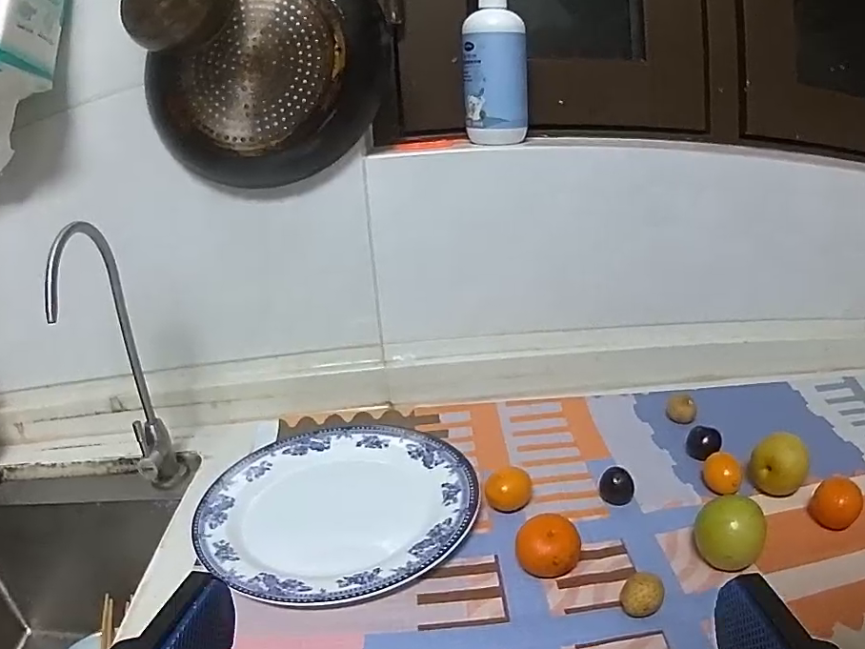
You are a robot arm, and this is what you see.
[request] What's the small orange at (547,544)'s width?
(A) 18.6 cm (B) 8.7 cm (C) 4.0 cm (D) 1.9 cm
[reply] (C)
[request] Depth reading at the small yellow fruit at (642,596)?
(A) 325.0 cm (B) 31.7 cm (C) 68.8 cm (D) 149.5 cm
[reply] (B)
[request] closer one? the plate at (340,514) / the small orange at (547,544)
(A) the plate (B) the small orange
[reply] (B)
